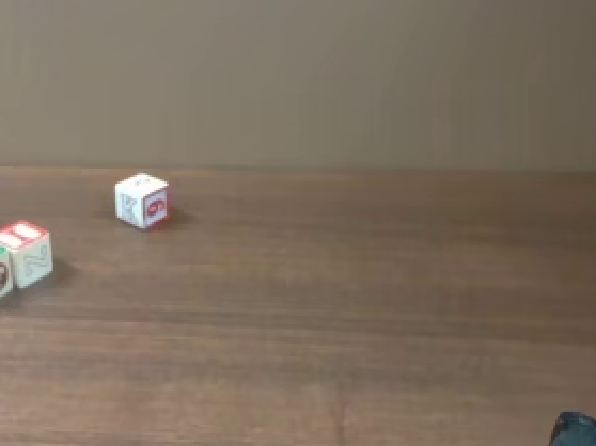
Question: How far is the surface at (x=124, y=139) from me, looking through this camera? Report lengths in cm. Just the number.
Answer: 61.7

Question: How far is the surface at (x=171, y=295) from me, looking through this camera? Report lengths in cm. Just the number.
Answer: 44.6

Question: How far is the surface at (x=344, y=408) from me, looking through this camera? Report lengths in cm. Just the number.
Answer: 36.9

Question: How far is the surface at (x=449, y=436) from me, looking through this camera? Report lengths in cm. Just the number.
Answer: 35.8

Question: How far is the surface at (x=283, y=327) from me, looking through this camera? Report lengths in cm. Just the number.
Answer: 42.6

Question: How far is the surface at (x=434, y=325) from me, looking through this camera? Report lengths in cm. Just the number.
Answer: 43.8

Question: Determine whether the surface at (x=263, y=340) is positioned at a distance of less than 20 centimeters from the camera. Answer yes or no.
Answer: No

